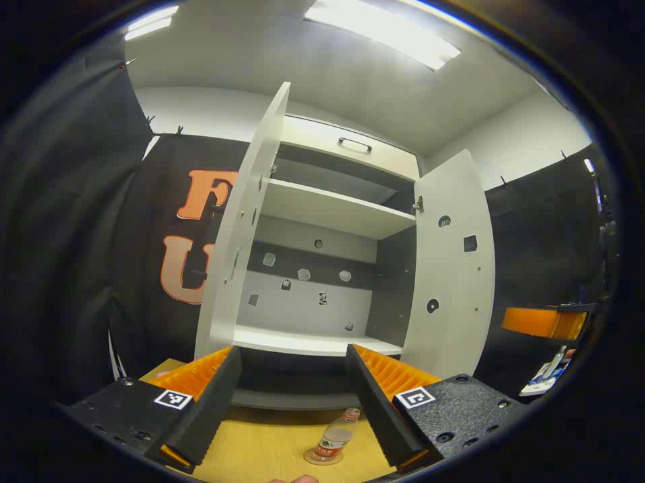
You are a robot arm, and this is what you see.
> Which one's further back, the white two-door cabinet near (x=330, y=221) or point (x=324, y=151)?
The white two-door cabinet near (x=330, y=221).
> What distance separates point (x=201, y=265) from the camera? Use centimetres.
78.2 centimetres.
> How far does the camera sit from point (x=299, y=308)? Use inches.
29.2 inches.
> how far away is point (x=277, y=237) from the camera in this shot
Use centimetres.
76.6 centimetres.
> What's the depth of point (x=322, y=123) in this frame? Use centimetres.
62.8 centimetres.
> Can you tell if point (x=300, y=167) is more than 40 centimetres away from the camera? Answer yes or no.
Yes.
